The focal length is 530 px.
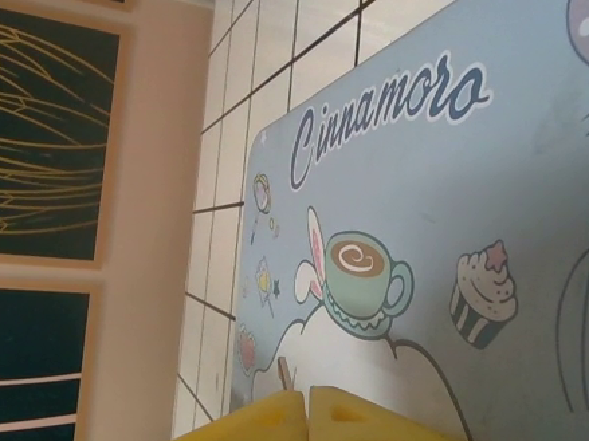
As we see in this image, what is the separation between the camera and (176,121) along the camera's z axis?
73.6 cm

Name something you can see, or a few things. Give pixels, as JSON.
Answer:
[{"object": "box lid", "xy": [565, 204]}]

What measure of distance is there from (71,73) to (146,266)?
0.27 m

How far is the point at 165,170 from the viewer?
2.390 feet

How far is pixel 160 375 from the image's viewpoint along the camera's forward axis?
0.71 m

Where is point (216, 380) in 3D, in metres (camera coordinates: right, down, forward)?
(-0.072, 0.148, 0.490)

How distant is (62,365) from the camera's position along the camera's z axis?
678 mm

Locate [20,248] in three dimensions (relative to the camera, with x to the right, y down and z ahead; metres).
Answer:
(-0.346, 0.036, 0.666)

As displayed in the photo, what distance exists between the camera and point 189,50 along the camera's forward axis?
0.75 m

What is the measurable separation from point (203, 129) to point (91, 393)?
37.3 cm

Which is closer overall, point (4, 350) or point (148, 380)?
point (4, 350)

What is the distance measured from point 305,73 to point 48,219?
0.46m

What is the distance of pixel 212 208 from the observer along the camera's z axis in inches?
22.48

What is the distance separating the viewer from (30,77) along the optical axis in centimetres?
67.5

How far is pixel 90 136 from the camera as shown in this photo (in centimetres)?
69.9

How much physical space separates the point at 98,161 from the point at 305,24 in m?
0.43
